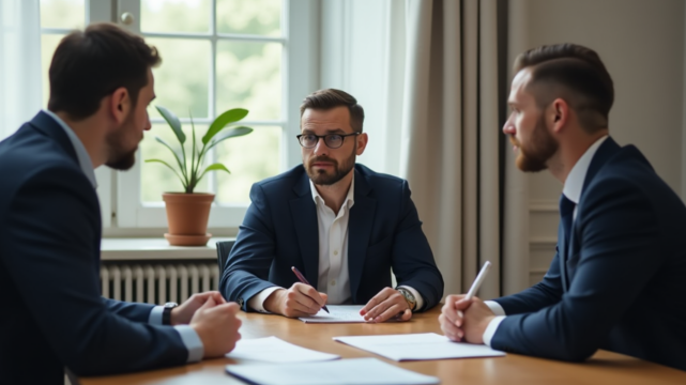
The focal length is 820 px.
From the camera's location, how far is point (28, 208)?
144cm

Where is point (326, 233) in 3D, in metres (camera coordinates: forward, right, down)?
(2.76, -0.05, 0.14)

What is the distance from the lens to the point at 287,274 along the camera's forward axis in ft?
8.80

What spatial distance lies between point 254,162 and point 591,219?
2.33 meters

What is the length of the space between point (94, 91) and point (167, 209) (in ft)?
5.86

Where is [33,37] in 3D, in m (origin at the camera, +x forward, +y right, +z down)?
(3.18, -1.21, -0.60)

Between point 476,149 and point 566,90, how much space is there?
1.55m

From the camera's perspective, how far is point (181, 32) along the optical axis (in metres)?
3.70

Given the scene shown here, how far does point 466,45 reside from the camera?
11.1 feet

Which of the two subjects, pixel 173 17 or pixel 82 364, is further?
pixel 173 17

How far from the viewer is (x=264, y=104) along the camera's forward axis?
12.7 ft

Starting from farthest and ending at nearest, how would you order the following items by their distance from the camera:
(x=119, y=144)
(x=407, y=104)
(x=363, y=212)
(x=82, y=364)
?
(x=407, y=104), (x=363, y=212), (x=119, y=144), (x=82, y=364)

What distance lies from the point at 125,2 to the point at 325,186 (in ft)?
4.83

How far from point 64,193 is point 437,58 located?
7.30ft

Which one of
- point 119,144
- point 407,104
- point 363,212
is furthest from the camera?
point 407,104

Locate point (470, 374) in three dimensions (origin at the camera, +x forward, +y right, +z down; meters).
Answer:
(1.51, 0.23, 0.34)

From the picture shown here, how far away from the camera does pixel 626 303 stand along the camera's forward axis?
163cm

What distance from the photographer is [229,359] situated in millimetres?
1600

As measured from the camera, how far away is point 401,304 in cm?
216

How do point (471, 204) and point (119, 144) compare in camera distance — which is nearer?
point (119, 144)

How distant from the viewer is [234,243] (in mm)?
2667

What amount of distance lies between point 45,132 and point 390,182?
1.42 meters

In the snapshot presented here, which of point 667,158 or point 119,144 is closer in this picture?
point 119,144
